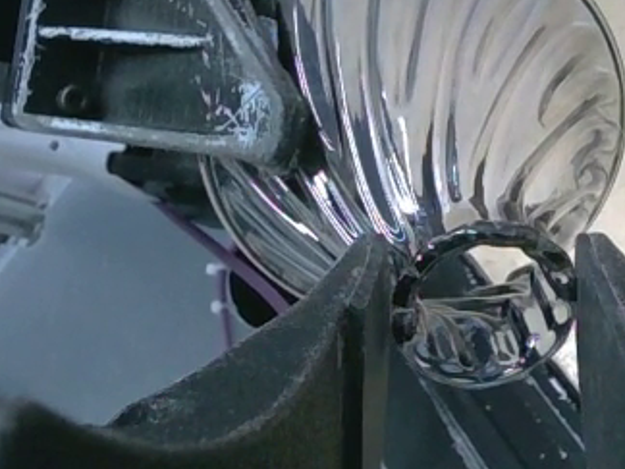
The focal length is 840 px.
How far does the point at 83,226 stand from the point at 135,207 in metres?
0.068

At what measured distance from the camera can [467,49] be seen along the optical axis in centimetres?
17.2

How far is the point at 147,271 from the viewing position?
27.20 inches

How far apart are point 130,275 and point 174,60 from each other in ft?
1.743

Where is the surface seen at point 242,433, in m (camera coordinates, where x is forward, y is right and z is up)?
(0.065, -0.005, -0.014)

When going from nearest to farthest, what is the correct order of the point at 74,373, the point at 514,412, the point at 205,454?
the point at 205,454 → the point at 514,412 → the point at 74,373

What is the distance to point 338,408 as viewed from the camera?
0.305 ft

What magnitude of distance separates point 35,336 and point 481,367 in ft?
2.245

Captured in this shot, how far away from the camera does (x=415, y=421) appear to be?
0.477 meters

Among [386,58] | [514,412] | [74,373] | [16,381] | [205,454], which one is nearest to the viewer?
[205,454]

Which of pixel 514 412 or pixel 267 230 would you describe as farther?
pixel 514 412

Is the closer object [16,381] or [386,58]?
[386,58]

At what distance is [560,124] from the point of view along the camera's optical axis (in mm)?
174

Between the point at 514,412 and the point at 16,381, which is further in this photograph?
the point at 16,381

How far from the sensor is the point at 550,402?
426mm

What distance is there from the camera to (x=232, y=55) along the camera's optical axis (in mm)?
176

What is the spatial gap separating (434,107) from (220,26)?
47mm

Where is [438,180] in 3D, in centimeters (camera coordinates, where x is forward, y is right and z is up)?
(16.8, 2.6, 1.1)

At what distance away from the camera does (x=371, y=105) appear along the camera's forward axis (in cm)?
17.2

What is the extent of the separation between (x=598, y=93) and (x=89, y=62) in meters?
0.122

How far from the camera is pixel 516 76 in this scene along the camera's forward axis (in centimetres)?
17.1

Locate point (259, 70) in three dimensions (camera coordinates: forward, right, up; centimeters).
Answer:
(17.0, -1.0, 3.3)

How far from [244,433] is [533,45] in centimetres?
13.1
